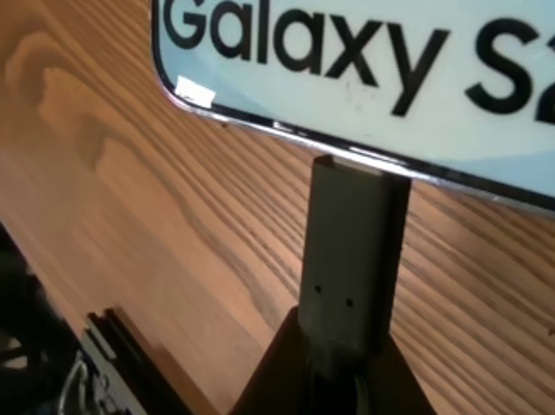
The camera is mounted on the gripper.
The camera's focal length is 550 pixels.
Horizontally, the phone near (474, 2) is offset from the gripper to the right.
